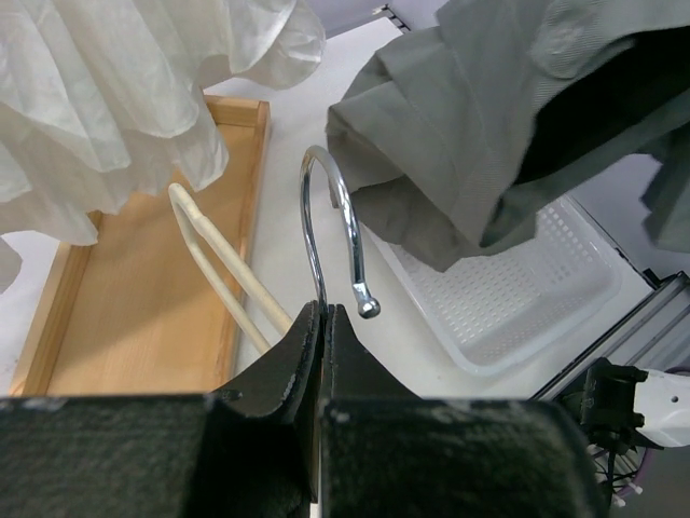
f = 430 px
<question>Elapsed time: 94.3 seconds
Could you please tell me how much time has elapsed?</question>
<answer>The elapsed time is 94.3 seconds.</answer>
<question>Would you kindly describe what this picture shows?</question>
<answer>A dark gripper is positioned near a curved metal hook above a white table holding a wooden tray and a white plastic basket, with white and grey fabric hanging in view.</answer>
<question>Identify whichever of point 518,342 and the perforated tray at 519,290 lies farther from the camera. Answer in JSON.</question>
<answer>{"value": "perforated tray at 519,290"}</answer>
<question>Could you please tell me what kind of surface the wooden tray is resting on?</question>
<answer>The wooden tray is resting on a white tabletop.</answer>
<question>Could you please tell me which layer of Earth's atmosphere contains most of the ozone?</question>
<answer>The stratosphere</answer>
